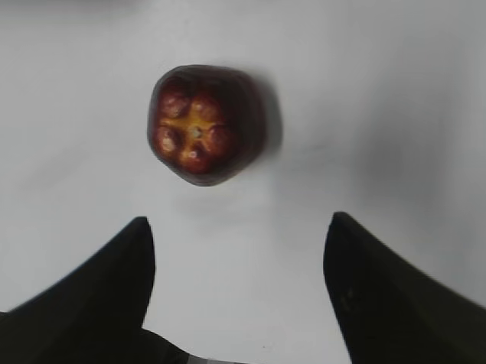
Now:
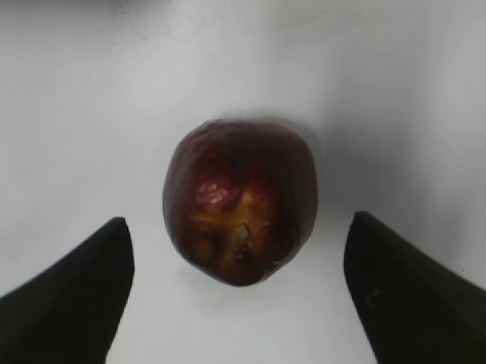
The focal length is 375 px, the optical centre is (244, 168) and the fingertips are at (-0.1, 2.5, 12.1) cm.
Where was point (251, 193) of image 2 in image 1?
[198, 101]
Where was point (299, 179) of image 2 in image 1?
[239, 99]
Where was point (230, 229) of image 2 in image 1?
[186, 130]
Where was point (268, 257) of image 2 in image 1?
[216, 150]
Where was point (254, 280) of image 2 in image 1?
[207, 170]
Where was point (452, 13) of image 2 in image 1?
out of view
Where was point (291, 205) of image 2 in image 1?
[231, 114]
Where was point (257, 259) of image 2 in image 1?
[208, 152]
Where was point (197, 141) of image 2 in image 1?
[166, 75]
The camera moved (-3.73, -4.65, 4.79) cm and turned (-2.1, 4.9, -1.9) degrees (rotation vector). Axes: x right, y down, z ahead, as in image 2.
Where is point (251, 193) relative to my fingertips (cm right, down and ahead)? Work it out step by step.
Match in image 1: (198, 101)
Lens distortion: small
With the camera's turn undone = (198, 101) rotated by (2.1, -4.9, 1.9) degrees = (167, 84)
Parallax in y = 84 - 193 = -109 px
Pixels from centre = 84 - 168 = -84 px
Depth = (focal length × move down - pixels from centre × move ahead) / parallax = (375 × (-4.65) - (-84) × 4.79) / (-109) = (-1743.75 - (-402.36)) / (-109) = -1341.39 / (-109) = 12.3 cm
Right of the camera = (x - centre x) × depth / focal length = (251 - 244) × 12.3 / 375 = 0.2 cm
Down from the camera = (y - centre y) × depth / focal length = (193 - 168) × 12.3 / 375 = 0.8 cm
From the fingertips = (right, down, depth) - fingertips = (0.2, 0.8, 12.3) - (-0.1, 2.5, 12.1) = (0.3, -1.7, 0.2) cm
Would the fingertips close on that exact spot? maybe
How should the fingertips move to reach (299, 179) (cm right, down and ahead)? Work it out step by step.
Match in image 1: (239, 99)
Lens distortion: small
With the camera's turn undone = (239, 99) rotated by (2.1, -4.9, 1.9) degrees = (209, 84)
Parallax in y = 84 - 179 = -95 px
Pixels from centre = 84 - 168 = -84 px
Depth = (focal length × move down - pixels from centre × move ahead) / parallax = (375 × (-4.65) - (-84) × 4.79) / (-95) = (-1743.75 - (-402.36)) / (-95) = -1341.39 / (-95) = 14.1 cm
Right of the camera = (x - centre x) × depth / focal length = (299 - 244) × 14.1 / 375 = 2.1 cm
Down from the camera = (y - centre y) × depth / focal length = (179 - 168) × 14.1 / 375 = 0.4 cm
From the fingertips = (right, down, depth) - fingertips = (2.1, 0.4, 14.1) - (-0.1, 2.5, 12.1) = (2.2, -2.1, 2.0) cm
Would the fingertips close on that exact spot? no
